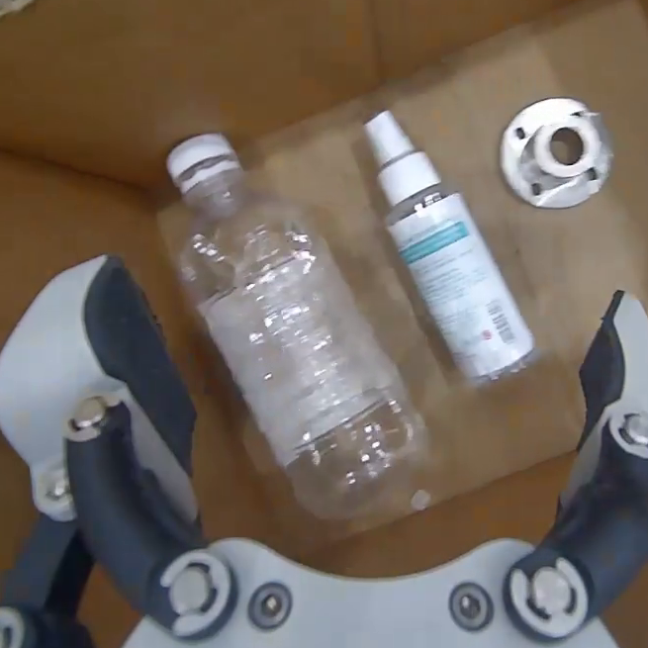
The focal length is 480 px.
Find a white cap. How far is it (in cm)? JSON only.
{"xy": [409, 171], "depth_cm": 25.4}
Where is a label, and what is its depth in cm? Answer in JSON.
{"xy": [444, 223], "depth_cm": 25.0}
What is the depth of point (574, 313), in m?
0.28
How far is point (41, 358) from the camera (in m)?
0.08
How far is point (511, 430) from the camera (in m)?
0.28
